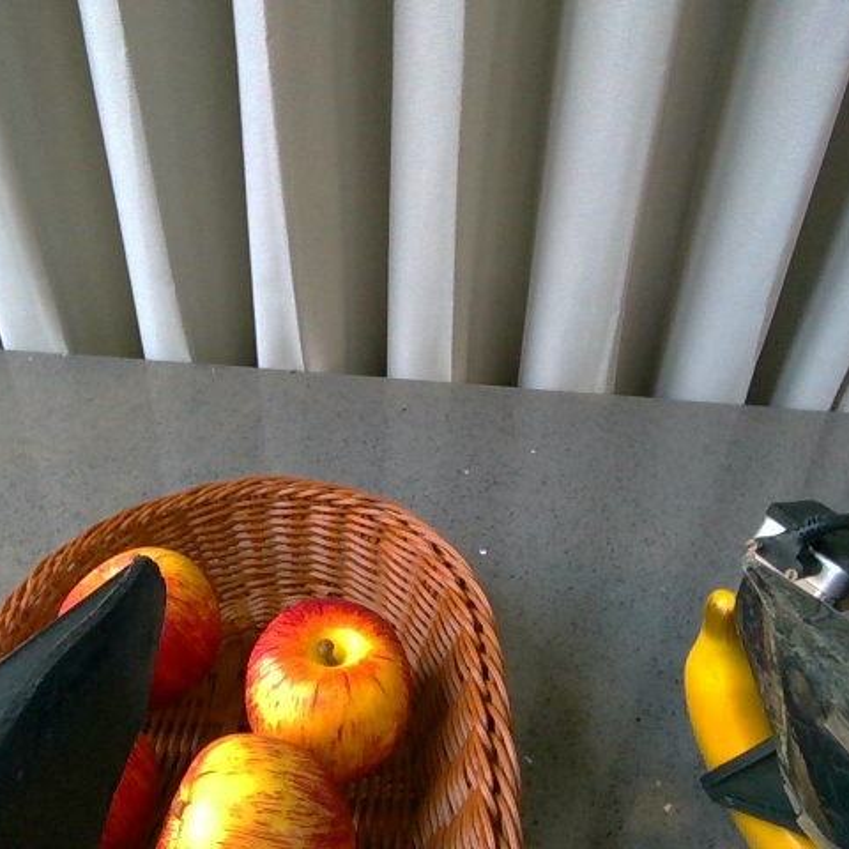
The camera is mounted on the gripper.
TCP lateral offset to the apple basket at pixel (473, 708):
Right: 3 cm
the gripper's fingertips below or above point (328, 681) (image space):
Above
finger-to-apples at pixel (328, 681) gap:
19 cm
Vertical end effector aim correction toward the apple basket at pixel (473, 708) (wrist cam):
Down
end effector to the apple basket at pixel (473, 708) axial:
11 cm
